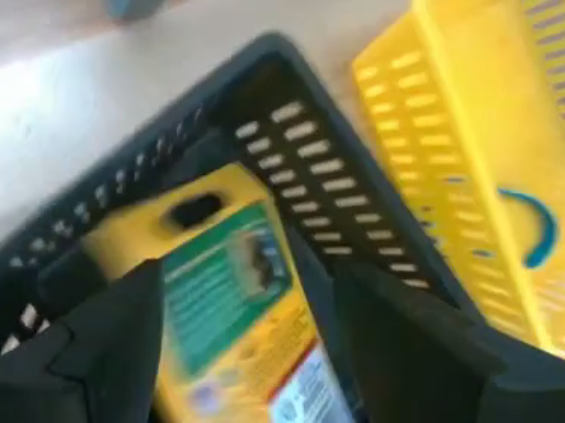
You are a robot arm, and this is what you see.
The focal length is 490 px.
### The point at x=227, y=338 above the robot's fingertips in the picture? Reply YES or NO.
NO.

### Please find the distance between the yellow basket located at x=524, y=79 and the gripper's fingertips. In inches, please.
7.3 in.

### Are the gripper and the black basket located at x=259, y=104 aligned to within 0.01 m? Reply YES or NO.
NO.

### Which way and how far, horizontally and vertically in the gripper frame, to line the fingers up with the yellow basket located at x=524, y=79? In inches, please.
5.2 in right, 1.1 in up.

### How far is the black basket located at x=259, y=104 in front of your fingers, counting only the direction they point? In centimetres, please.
5.0 cm.

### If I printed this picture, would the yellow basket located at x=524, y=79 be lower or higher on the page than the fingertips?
Higher.

